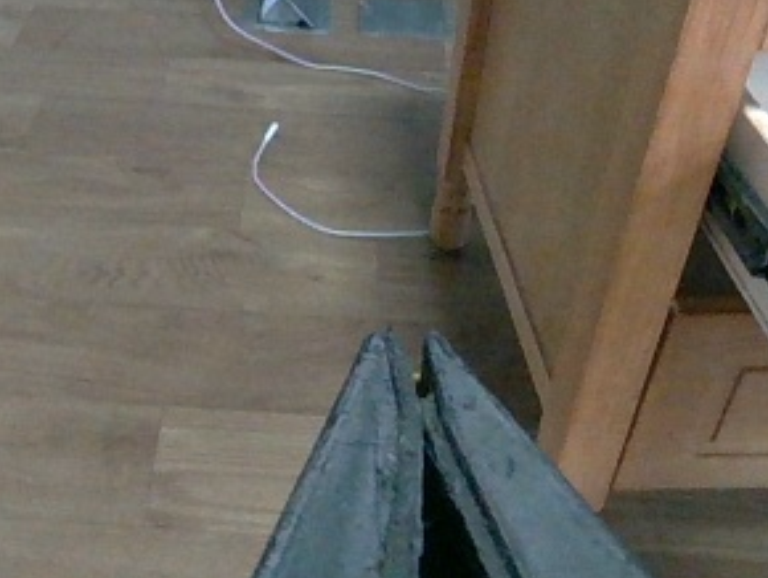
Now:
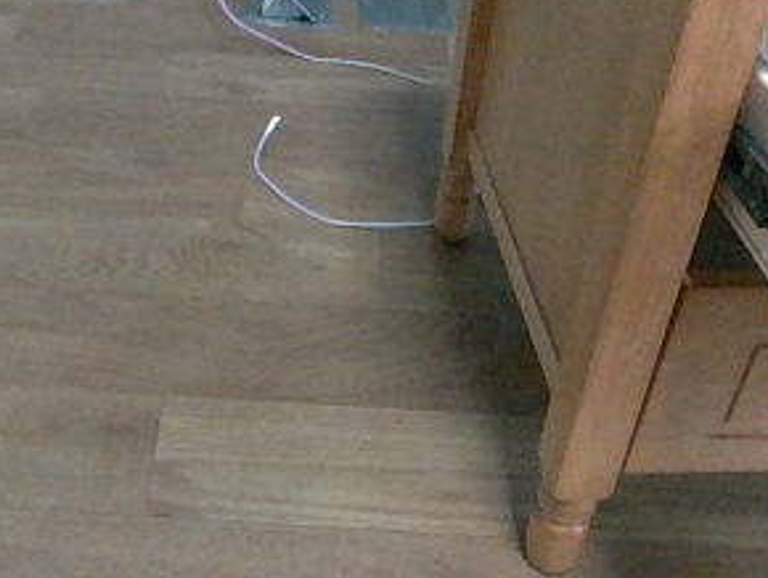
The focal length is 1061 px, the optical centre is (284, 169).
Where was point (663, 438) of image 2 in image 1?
[650, 457]
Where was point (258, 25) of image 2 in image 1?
[256, 30]
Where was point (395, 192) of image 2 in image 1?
[392, 201]
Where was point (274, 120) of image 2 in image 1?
[272, 128]
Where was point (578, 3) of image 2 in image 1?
[571, 32]
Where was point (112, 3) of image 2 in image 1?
[112, 9]
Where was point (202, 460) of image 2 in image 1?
[201, 471]
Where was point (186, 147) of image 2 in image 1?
[185, 155]
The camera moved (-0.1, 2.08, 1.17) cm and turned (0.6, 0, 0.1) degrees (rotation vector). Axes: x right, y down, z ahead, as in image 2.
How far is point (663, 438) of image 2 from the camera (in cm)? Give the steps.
In image 1: (650, 457)
Lens distortion: small
Without the rotation = (650, 457) rotated by (-0.6, 0, -0.1) degrees = (652, 468)
Disparity in y = 468 - 438 = 30 px
Pixels from centre = 468 - 169 = 299 px
Depth = (focal length · move down - pixels from centre · move ahead) / disparity = (1061 · 2.08 - 299 · 1.17) / 30 = (2206.88 - 349.83) / 30 = 1857.05 / 30 = 61.9 cm
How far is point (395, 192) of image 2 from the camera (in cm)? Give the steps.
In image 1: (392, 201)
Lens distortion: small
Without the rotation = (392, 201) rotated by (-0.6, 0, -0.1) degrees = (392, 212)
Disparity in y = 212 - 192 = 20 px
Pixels from centre = 212 - 169 = 43 px
Depth = (focal length · move down - pixels from centre · move ahead) / disparity = (1061 · 2.08 - 43 · 1.17) / 20 = (2206.88 - 50.31) / 20 = 2156.57 / 20 = 107.8 cm
